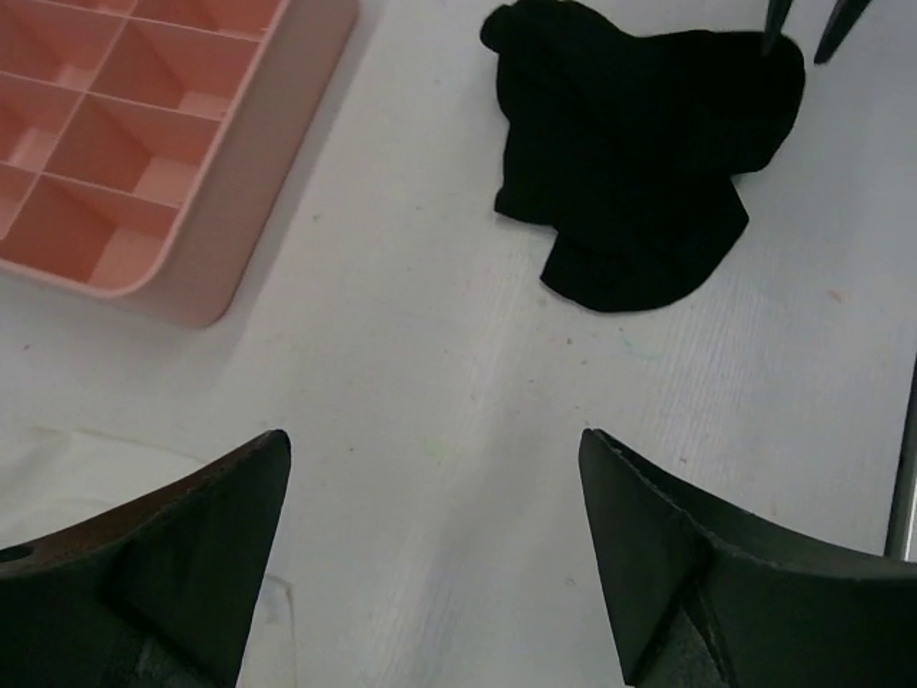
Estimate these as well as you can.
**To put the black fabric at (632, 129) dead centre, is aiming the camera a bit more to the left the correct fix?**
No

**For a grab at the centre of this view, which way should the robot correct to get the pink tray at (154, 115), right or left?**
Left

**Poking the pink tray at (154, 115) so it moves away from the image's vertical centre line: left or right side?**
Right

